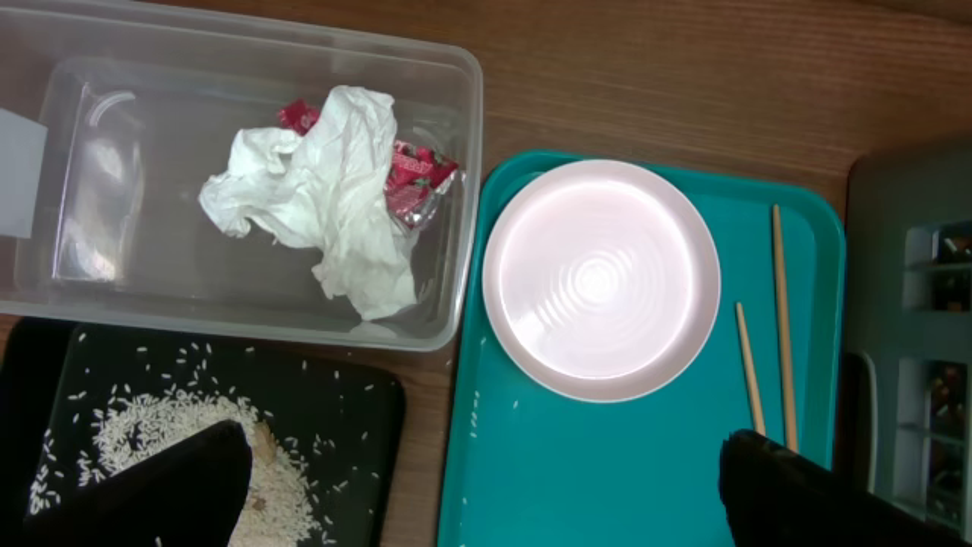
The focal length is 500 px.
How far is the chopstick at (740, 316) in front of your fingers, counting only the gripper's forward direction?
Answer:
around 11.0 in
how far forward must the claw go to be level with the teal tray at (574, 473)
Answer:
around 8.2 in
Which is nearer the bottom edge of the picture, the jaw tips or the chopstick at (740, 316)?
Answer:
the jaw tips
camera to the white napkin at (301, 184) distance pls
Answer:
around 13.6 in
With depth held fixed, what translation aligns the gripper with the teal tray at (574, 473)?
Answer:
right by 2.7 in, down by 9.4 in
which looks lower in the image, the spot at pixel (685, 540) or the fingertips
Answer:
the spot at pixel (685, 540)
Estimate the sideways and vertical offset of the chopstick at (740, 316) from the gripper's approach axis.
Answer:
right by 8.2 in, down by 5.4 in
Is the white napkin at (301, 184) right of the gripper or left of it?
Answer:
left
